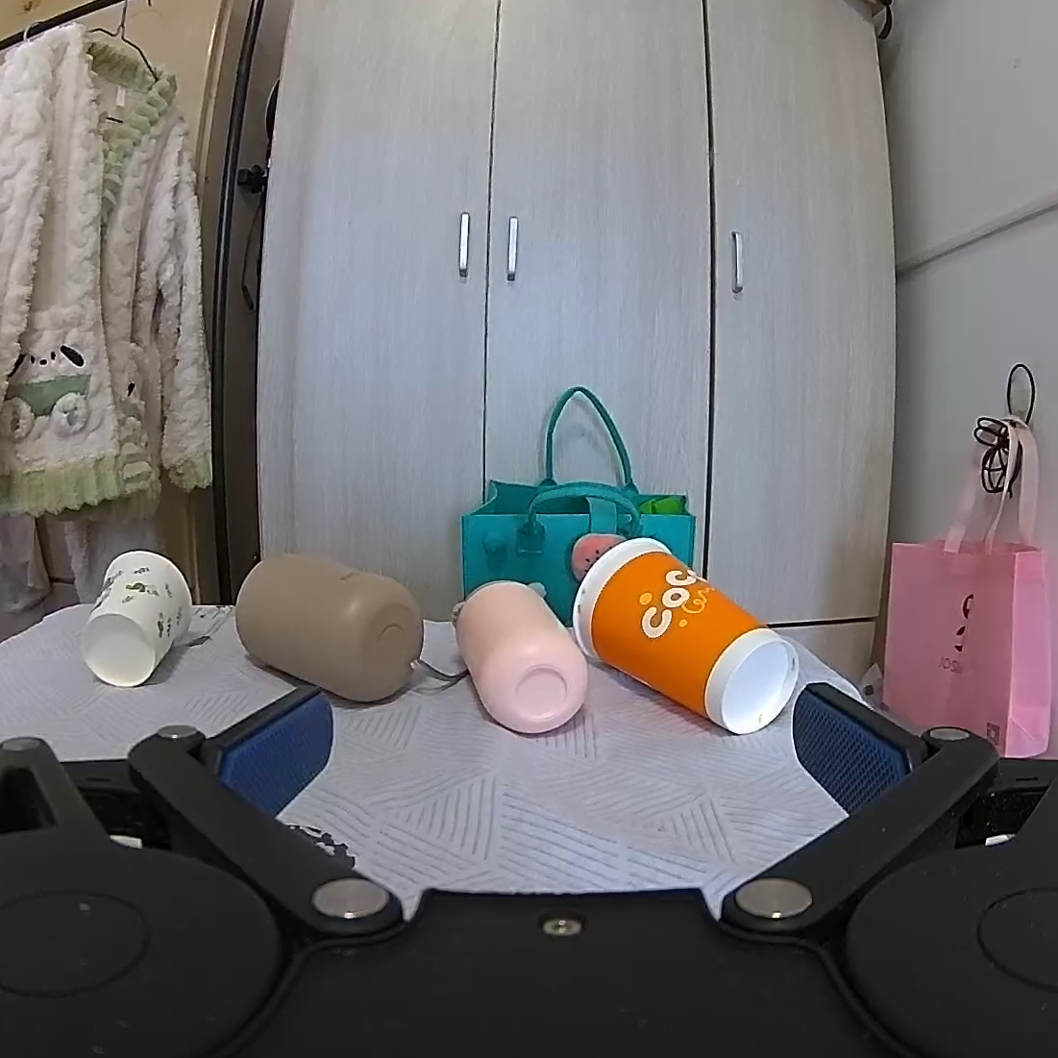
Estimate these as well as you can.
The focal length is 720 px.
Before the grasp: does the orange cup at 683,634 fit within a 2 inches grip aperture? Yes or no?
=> no
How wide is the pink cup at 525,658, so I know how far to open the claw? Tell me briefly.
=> 2.3 inches or so.
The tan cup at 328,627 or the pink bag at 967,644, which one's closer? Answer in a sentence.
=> The tan cup sits closer.
